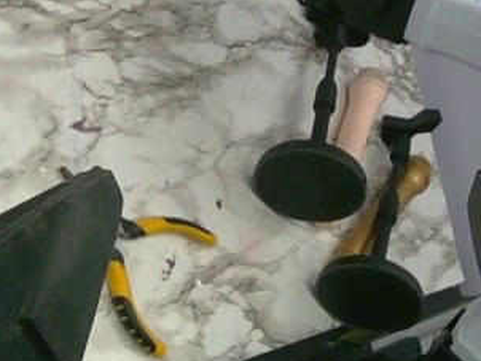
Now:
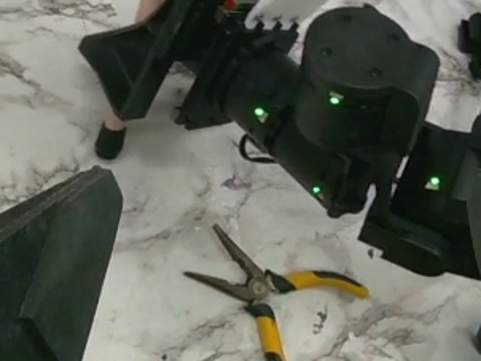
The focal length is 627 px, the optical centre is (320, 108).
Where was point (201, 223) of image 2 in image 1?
[47, 164]
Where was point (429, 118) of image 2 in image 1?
[276, 79]
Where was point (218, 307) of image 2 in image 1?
hidden
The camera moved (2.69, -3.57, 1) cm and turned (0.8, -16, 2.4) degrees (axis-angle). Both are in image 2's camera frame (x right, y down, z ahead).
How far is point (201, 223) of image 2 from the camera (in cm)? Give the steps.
In image 1: (47, 164)
Lens distortion: small
Corrected for the turn = (47, 164) rotated by (-0.8, 16, -2.4) degrees = (239, 175)
Shift in y = 175 − 223 = -48 px
Pixels from centre = 175 − 108 = 67 px
Depth = (focal length × move down − pixels from centre × move ahead) / shift = (627 × (-3.57) − 67 × 1) / (-48) = (-2238.39 − 67) / (-48) = -2305.39 / (-48) = 48.0 cm
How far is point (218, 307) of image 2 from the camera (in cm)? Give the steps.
In image 1: hidden, so can't triangulate
Estimated depth ≈ 47.3 cm
